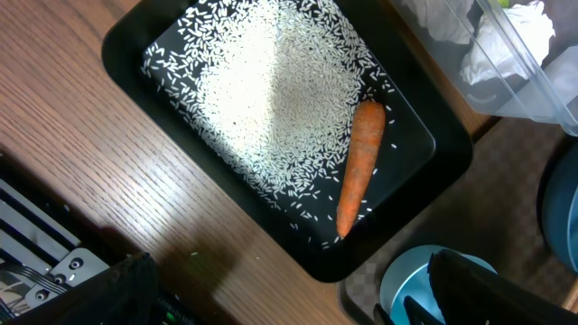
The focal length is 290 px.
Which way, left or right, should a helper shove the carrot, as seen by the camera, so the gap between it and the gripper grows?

right

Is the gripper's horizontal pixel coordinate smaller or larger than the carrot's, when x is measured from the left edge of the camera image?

smaller

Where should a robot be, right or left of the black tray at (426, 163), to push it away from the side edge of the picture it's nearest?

right

